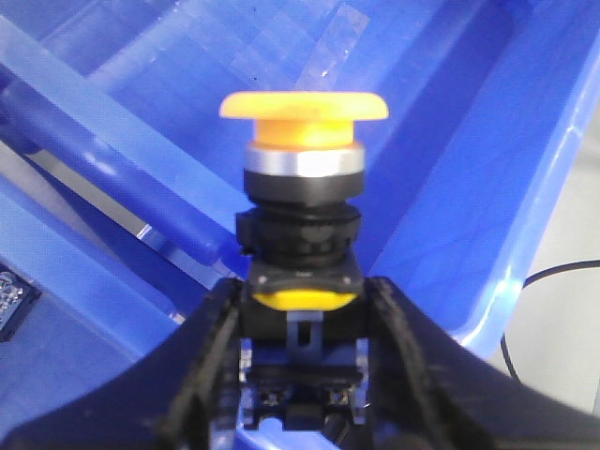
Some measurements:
What's the as-the-crow-flies distance from point column 398, row 234 to point column 106, row 170? Report lengths in metres. Tell me briefly.
Close to 0.24 m.
What's the as-the-crow-flies distance from point column 501, row 53 to point column 348, row 398? Report lengths in metres. Tell me briefly.
Close to 0.46 m.
What's the as-the-crow-flies distance from point column 134, row 54 to point column 47, row 328? Report lengths in metres. Tell me briefly.
Close to 0.21 m.
Hey, which is nearer the camera, point column 348, row 398 or point column 501, row 53? Tell me briefly.
The nearer one is point column 348, row 398.
Give me the range from the camera to point column 134, row 54. Report lengths in metres. Tell me briefly.
0.36 m or so.
